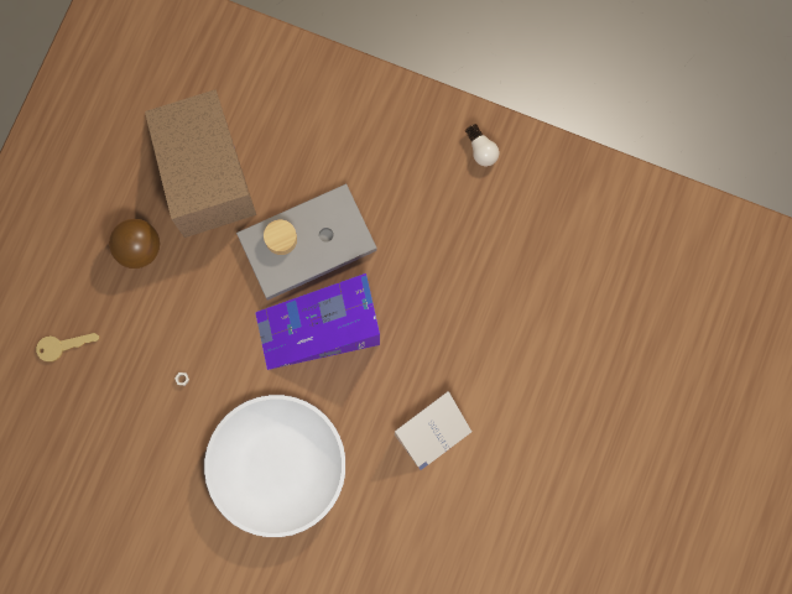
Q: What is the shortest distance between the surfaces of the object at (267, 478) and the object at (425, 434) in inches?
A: 1.6 inches
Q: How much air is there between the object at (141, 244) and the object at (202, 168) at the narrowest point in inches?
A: 0.7 inches
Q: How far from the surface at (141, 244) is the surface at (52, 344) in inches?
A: 4.4 inches
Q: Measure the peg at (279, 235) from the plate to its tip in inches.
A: 0.6 inches
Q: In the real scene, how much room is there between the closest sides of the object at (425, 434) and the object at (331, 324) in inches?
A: 2.5 inches
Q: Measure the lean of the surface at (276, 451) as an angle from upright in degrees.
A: 90°
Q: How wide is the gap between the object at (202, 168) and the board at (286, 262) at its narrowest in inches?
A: 0.4 inches
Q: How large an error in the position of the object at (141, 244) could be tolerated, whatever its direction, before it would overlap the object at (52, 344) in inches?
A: 2.3 inches
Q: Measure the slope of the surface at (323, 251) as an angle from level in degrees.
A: 0°
